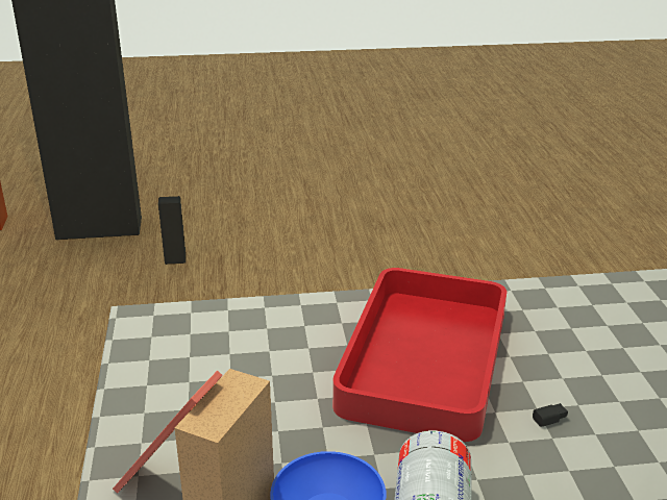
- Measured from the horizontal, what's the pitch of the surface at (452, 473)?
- 27°.
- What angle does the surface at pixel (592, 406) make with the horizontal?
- 0°.
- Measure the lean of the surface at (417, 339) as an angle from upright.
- 90°.
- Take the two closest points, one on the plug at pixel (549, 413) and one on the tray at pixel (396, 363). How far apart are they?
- 5.3 centimeters.
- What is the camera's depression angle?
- 30°.
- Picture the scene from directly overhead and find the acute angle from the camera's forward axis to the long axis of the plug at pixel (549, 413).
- 68°.
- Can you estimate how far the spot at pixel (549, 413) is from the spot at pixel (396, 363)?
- 20.0 centimeters.
